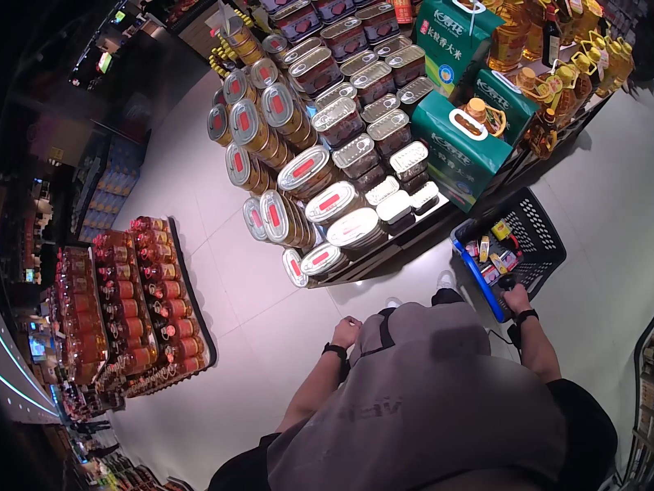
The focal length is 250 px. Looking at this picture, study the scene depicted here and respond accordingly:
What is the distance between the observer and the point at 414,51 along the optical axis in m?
0.428

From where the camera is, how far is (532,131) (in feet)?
1.814

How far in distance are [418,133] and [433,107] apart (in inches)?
3.43

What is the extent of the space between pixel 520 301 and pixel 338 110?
0.645m

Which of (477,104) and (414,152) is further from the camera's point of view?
(414,152)

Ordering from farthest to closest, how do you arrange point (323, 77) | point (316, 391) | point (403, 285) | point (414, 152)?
point (403, 285)
point (414, 152)
point (323, 77)
point (316, 391)

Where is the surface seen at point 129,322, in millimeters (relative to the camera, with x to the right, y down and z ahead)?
(-1450, 555, 1342)

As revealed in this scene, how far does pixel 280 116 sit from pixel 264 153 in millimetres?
92

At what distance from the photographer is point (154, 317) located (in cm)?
157.5

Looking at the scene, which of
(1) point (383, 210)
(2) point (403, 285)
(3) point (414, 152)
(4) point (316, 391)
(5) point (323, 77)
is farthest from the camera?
(2) point (403, 285)

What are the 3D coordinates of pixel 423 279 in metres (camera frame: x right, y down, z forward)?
(0.550, 0.196, 1.354)

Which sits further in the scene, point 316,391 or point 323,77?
point 323,77

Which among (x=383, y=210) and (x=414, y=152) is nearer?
(x=414, y=152)

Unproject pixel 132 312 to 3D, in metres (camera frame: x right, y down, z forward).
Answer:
(-1.456, 0.488, 1.394)

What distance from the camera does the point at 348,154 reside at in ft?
1.757

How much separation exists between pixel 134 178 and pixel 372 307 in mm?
3645

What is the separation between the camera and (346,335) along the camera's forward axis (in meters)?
0.625

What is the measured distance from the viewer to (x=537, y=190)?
3.872ft

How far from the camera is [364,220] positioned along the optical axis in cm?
65.0

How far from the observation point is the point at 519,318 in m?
0.475

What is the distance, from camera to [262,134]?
0.479 m

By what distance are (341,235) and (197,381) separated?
222.1 cm

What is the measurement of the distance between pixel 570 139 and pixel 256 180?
1811mm
